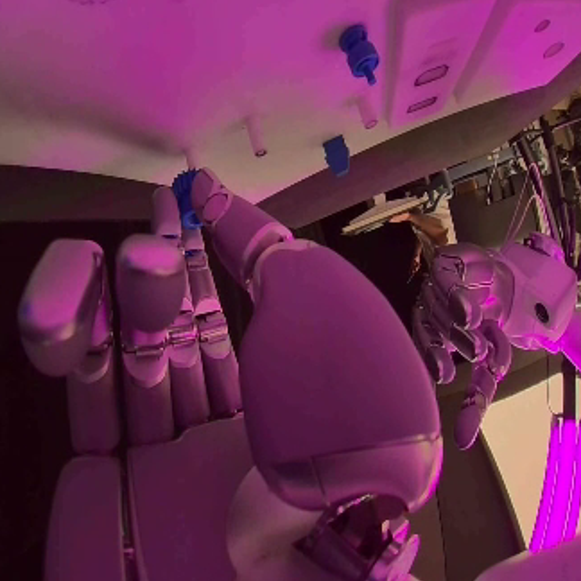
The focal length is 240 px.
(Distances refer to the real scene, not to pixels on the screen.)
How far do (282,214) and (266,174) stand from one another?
0.218 m

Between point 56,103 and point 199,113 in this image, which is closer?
point 56,103

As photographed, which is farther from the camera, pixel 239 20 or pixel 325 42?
pixel 325 42

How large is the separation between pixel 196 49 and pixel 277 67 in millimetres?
41

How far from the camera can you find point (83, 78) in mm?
50

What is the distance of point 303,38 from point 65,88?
0.317 feet

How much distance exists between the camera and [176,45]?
0.202 feet

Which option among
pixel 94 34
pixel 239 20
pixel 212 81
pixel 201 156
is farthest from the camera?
pixel 201 156

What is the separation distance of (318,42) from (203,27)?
5.2 centimetres

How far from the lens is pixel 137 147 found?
102mm

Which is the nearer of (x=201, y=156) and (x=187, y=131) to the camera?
(x=187, y=131)

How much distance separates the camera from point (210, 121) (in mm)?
112

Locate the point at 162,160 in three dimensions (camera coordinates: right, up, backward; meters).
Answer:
(-0.077, 0.064, -0.125)

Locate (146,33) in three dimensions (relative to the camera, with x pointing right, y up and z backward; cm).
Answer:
(-4.4, 6.7, -5.1)

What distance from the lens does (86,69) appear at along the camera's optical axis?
48 mm

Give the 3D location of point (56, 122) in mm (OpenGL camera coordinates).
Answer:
(-93, 55, -57)

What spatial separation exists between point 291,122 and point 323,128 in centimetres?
3.5

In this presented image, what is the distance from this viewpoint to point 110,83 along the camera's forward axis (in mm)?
60

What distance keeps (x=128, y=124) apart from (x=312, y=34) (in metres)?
0.090

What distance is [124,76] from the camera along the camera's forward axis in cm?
6.1

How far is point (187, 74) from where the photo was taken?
7.6 cm

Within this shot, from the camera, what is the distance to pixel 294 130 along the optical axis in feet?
0.515

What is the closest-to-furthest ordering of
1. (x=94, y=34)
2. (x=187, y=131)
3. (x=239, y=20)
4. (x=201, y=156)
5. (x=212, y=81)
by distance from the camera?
(x=94, y=34)
(x=239, y=20)
(x=212, y=81)
(x=187, y=131)
(x=201, y=156)
